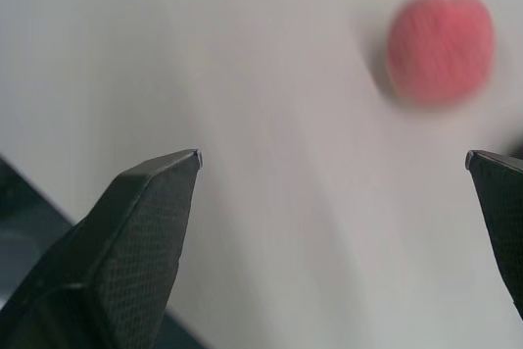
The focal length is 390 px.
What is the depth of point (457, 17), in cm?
19.3
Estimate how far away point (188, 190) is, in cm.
9.7
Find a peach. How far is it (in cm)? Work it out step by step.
Position in the image: (440, 47)
Opposite edges: (386, 49), (495, 49)
Size in the image = 495 - 386 = 109 px
True size ~ 5.6 cm
Distance from the camera = focal length * true size / size in the image = 390 * 5.6 / 109 = 20.0 cm
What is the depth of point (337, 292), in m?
0.200
